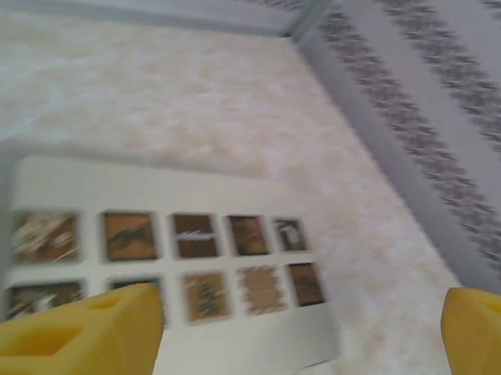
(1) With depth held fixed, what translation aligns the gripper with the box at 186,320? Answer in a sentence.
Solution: Shift it 8.0 cm left and 14.5 cm down.
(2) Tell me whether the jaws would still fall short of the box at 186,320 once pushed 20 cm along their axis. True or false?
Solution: false
